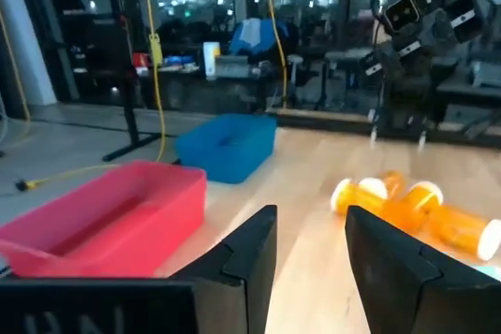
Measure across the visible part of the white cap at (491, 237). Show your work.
Actual span ≈ 4.9 cm
Edges: (481, 258), (500, 219)
Span in pixels = √((500 − 481)² + (258 − 219)²) = 43 px
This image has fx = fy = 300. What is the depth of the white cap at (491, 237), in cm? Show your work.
Depth = focal length × actual span / span in pixels = 300 × 4.9 / 43 = 34.2 cm
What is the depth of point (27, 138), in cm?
288.0
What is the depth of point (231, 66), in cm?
209.5
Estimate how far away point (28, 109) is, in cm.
349.8
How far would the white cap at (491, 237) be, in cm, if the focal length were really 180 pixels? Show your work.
Depth = focal length × actual span / span in pixels = 180 × 4.9 / 43 = 20.5 cm
